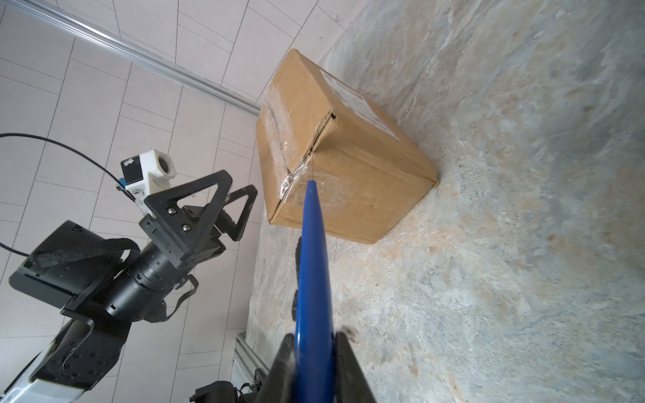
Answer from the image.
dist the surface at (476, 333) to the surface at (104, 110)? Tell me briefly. Looks like 0.909 m.
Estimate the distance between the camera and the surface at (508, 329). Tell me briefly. Estimated at 0.184 m.
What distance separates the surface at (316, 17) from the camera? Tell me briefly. About 0.514 m.
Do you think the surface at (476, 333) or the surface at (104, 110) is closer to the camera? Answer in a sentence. The surface at (476, 333) is the nearer one.
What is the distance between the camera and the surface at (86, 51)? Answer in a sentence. That's 0.605 m.
